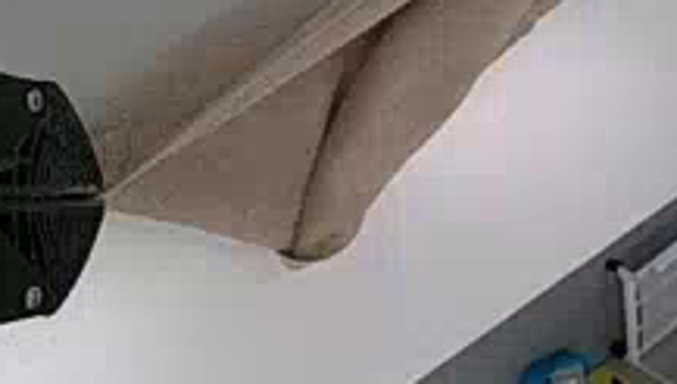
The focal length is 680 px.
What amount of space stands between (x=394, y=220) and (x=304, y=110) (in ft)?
0.39

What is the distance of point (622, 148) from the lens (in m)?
0.59

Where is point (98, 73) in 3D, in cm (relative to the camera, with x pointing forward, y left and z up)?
(36.5, 13.0, 6.4)

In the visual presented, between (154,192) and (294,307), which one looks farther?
(294,307)

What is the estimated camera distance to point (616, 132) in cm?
57.3

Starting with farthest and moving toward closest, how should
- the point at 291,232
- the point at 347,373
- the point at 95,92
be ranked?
the point at 347,373 → the point at 291,232 → the point at 95,92

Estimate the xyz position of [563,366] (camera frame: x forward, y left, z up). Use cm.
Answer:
(208.3, -68.7, -53.6)

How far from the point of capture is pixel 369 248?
483 mm

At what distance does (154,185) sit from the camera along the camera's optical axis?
0.37m

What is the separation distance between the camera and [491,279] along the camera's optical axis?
0.56 meters

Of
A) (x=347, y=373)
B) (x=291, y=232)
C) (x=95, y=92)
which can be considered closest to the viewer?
(x=95, y=92)

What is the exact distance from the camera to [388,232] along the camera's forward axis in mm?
487

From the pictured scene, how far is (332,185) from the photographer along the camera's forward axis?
423mm

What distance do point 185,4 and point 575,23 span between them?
0.29 meters

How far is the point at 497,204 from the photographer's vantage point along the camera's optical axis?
53.3cm

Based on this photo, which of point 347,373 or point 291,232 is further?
point 347,373

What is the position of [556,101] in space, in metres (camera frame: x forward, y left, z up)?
(0.527, -0.169, 0.070)

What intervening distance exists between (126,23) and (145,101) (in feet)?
0.14

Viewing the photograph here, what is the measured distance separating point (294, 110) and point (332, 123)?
0.03 m

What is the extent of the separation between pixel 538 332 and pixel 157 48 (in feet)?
6.23

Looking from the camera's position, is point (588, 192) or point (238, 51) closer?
point (238, 51)

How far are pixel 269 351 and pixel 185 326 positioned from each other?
0.07 meters

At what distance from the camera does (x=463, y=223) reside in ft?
1.71
